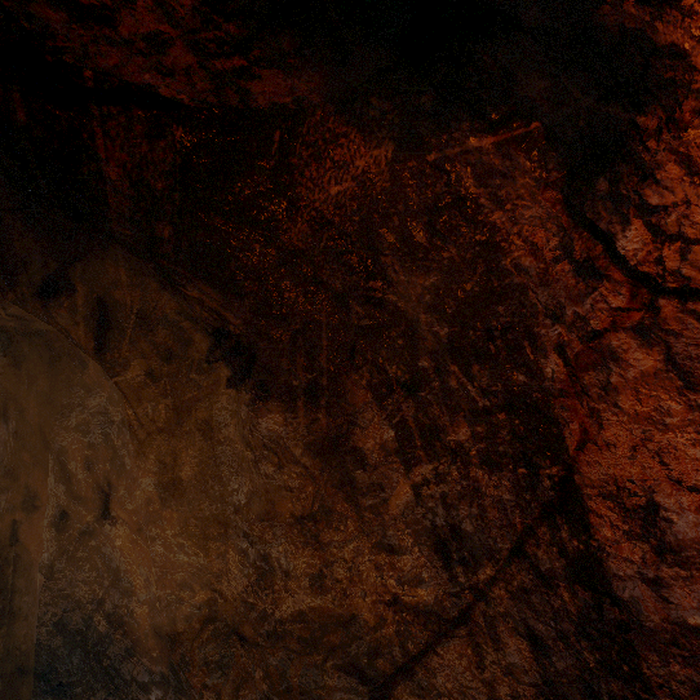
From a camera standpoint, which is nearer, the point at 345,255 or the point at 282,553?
the point at 345,255

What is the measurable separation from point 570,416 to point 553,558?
560mm

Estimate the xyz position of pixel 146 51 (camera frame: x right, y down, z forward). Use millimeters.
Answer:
(-664, -980, 1343)

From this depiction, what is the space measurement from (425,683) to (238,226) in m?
2.23

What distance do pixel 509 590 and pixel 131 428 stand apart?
223 centimetres

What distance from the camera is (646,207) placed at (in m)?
1.38

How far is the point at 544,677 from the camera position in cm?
166

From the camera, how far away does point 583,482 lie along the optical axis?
153cm

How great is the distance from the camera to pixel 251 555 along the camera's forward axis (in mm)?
2280

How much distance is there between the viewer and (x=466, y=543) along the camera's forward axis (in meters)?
1.83

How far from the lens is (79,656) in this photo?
3582mm

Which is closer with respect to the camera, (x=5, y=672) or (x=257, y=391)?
(x=257, y=391)

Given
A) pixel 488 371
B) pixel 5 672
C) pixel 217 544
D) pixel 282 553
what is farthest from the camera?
pixel 5 672

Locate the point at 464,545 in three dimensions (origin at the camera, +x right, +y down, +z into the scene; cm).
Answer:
(51, 86, 184)

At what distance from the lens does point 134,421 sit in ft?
8.36

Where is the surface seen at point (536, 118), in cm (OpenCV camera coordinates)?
(74, -92, 159)

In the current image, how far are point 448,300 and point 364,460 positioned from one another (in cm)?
88

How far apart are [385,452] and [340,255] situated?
994mm

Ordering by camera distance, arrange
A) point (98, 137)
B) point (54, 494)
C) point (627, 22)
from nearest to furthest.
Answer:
point (627, 22) → point (98, 137) → point (54, 494)

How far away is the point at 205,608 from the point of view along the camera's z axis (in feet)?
8.07

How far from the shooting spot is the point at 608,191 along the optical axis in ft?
4.88

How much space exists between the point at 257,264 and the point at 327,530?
134cm

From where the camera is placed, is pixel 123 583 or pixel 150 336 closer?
pixel 150 336
